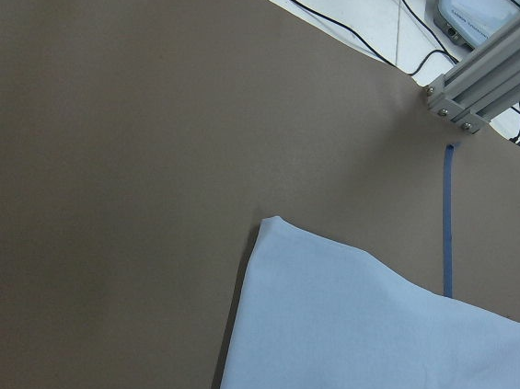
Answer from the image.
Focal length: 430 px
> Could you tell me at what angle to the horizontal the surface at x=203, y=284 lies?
0 degrees.
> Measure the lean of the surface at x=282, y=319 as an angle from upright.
89 degrees.
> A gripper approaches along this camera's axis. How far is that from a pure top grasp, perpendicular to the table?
34 degrees.
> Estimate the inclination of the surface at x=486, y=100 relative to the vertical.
1 degree.
